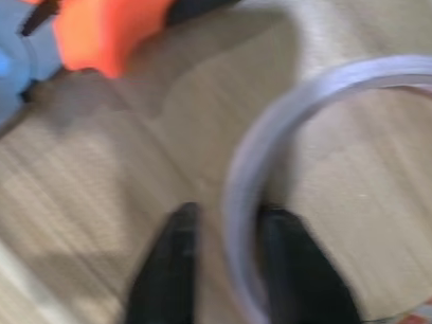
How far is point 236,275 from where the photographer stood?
0.109 metres

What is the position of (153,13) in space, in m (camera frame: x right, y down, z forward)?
(-0.014, -0.034, 0.098)

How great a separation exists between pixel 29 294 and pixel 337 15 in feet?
0.381

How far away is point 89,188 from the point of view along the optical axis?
116mm

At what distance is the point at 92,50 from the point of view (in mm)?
96

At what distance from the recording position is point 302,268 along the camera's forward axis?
0.092 m

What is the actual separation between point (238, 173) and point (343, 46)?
0.137 feet

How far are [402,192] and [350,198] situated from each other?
0.015 m

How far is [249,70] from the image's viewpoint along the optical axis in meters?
0.112

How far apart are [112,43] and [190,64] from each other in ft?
0.074

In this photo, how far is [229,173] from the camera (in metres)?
0.116

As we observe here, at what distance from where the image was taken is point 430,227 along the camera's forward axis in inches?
4.73

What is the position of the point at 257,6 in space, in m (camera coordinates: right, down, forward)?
(0.010, -0.039, 0.109)

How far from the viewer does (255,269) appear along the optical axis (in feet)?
0.362
